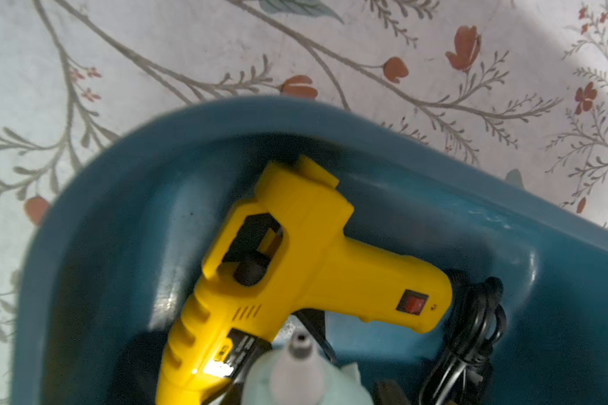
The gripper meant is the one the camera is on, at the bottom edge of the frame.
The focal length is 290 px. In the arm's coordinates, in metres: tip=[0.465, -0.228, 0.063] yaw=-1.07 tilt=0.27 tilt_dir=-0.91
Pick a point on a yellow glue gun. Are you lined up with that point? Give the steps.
Yellow glue gun: at (284, 271)
Spot straight below the gripper: (300, 325)
Error right in the image ≈ -0.007 m
Error up in the image ≈ 0.035 m
Image right, in the arm's axes = (cos(yaw), sin(yaw)) = (cos(-1.07), sin(-1.07)) = (0.480, -0.877)
Image up, in the arm's axes = (-sin(yaw), cos(yaw)) = (0.877, 0.480)
Move = error right * image right + error up * image up = -0.007 * (0.480, -0.877) + 0.035 * (0.877, 0.480) = (0.027, 0.023) m
Target = tip + move = (0.465, -0.228) + (0.027, 0.023) = (0.492, -0.205) m
Length of the move = sqrt(0.027^2 + 0.023^2) = 0.035 m
Lined up (within 0.02 m)? 0.035 >= 0.02, so no
